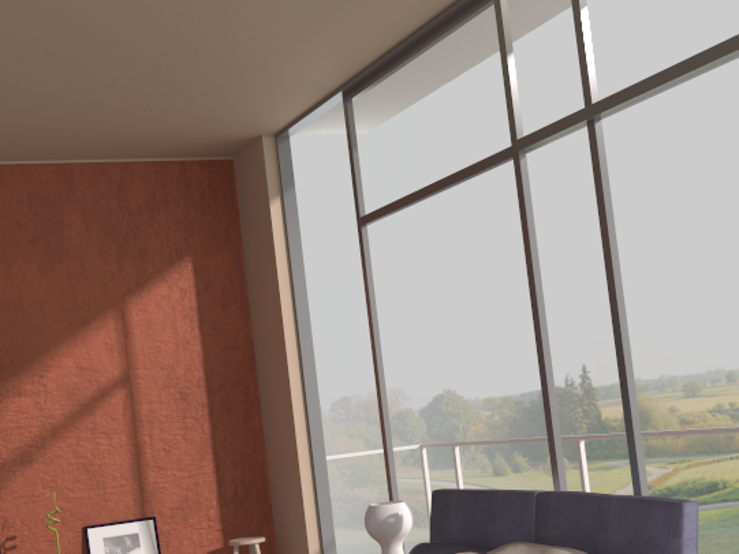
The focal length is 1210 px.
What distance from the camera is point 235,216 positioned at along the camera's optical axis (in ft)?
26.9

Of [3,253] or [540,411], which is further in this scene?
[540,411]

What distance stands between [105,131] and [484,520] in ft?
11.8

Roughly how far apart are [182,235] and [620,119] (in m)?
17.4

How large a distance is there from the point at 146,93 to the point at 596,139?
8.87ft

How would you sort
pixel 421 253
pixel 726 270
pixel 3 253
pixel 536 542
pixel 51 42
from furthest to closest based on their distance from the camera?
pixel 421 253
pixel 726 270
pixel 3 253
pixel 51 42
pixel 536 542

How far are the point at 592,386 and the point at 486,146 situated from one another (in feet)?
17.2

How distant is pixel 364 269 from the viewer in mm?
6832

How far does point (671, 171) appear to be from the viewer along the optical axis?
934 inches

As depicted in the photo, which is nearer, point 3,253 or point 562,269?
point 3,253

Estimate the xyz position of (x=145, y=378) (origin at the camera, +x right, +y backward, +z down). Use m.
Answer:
(-1.45, -7.78, 0.66)

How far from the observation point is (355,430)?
24859 millimetres

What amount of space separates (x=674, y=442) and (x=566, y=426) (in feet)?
6.75

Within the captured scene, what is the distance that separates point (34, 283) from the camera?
7.58m

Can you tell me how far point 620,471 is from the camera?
23.5 m

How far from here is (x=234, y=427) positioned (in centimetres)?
798

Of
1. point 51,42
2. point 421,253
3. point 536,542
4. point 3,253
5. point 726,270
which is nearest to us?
point 536,542

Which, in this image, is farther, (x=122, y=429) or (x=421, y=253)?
(x=421, y=253)

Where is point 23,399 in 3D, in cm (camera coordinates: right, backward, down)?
(-215, -744, 76)

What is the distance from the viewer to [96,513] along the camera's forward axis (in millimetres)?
7513

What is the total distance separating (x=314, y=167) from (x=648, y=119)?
677 centimetres

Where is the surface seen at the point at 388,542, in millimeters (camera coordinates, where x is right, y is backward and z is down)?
(87, -5430, 1203)

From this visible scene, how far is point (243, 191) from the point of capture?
8125 mm
